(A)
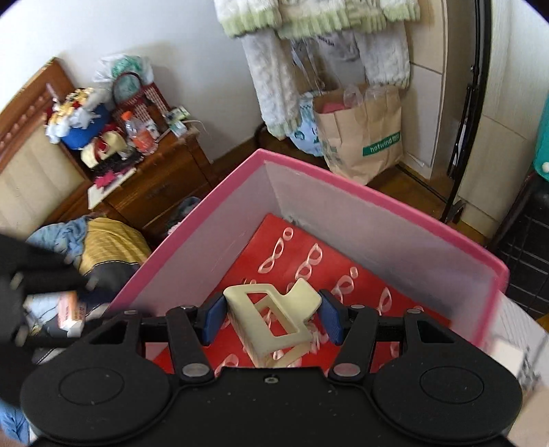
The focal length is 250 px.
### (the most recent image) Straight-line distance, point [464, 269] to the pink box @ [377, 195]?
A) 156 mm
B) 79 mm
B

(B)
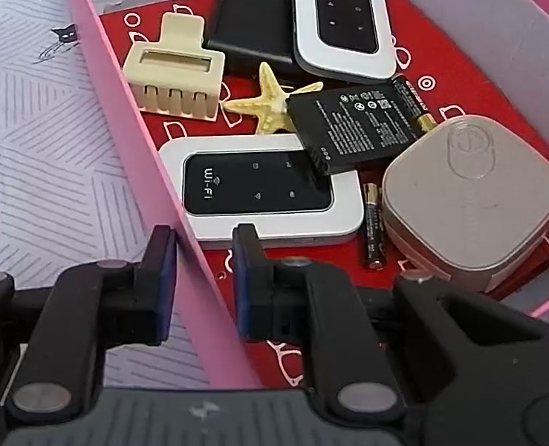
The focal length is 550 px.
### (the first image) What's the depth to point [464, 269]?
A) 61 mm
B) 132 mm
B

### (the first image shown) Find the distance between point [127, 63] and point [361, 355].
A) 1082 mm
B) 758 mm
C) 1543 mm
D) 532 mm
A

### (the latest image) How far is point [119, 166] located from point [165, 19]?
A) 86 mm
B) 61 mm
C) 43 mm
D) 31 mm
A

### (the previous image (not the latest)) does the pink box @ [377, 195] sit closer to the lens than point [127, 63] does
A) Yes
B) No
A

